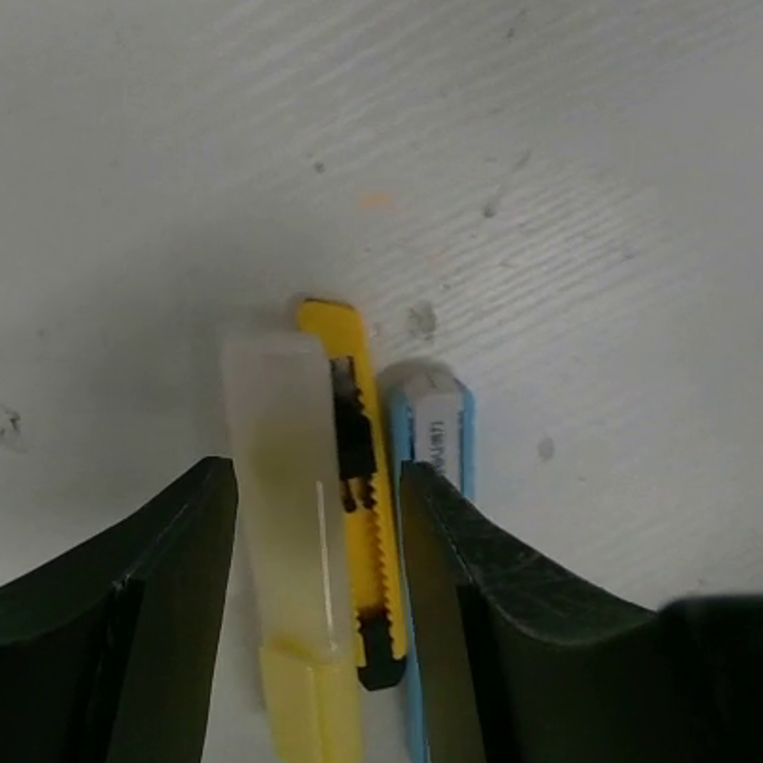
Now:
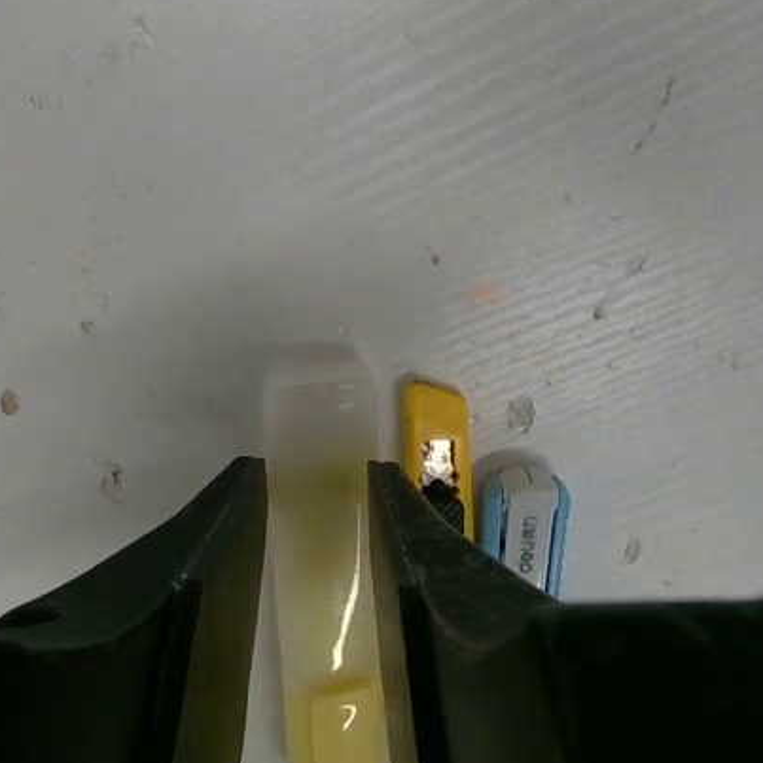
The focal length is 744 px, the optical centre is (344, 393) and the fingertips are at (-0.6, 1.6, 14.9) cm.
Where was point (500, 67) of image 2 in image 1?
out of view
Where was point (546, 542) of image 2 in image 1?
[455, 446]
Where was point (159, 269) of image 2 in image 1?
[34, 198]
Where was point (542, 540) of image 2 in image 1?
[451, 444]
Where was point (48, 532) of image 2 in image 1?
out of view
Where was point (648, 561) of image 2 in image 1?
[563, 459]
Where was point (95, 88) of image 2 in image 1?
out of view
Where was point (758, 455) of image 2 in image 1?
[657, 343]
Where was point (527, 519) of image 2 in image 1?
[433, 425]
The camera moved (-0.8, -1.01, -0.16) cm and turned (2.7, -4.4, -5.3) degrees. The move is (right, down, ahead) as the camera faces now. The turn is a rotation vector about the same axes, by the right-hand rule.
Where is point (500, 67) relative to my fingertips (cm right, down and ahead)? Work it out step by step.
Same point in image 1: out of view, so can't triangulate
Estimated depth ≈ 13.2 cm
Right of the camera = (x − centre x) × depth ÷ focal length = (500 − 344) × 13.2 ÷ 744 = 2.8 cm
Down from the camera = (y − centre y) × depth ÷ focal length = (67 − 393) × 13.2 ÷ 744 = -5.8 cm
From the fingertips = (right, down, depth) − fingertips = (2.8, -5.8, 13.2) − (-0.6, 1.6, 14.9) = (3.4, -7.4, -1.7) cm
If I closed now, would that point be between the fingertips? no
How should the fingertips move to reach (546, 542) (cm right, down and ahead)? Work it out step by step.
Same point in image 1: (455, 446)
Lens distortion: small
Without the rotation = (455, 446) rotated by (-2.7, 4.4, 5.3) degrees = (508, 495)
Shift in y = 495 − 542 = -47 px
Pixels from centre = 495 − 393 = 102 px
Depth = (focal length × move down − pixels from centre × move ahead) ÷ shift = (744 × (-1.01) − 102 × (-0.16)) ÷ (-47) = (-751.44 − (-16.32)) ÷ (-47) = -735.12 ÷ (-47) = 15.6 cm
Right of the camera = (x − centre x) × depth ÷ focal length = (546 − 344) × 15.6 ÷ 744 = 4.2 cm
Down from the camera = (y − centre y) × depth ÷ focal length = (542 − 393) × 15.6 ÷ 744 = 3.1 cm
From the fingertips = (right, down, depth) − fingertips = (4.2, 3.1, 15.6) − (-0.6, 1.6, 14.9) = (4.8, 1.5, 0.7) cm
If I closed now, would that point be between the fingertips? maybe
